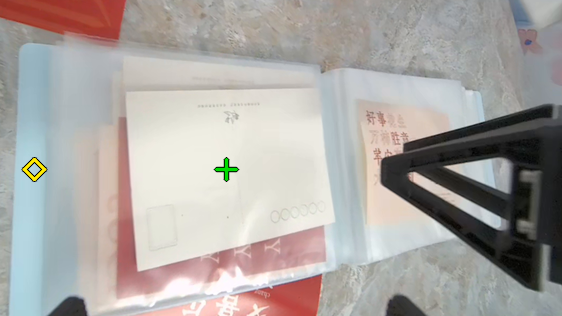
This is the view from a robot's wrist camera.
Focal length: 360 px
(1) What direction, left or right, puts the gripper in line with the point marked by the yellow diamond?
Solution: Left
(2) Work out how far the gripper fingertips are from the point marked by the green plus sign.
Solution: 132 millimetres
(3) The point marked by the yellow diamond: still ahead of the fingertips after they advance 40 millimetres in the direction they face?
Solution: Yep
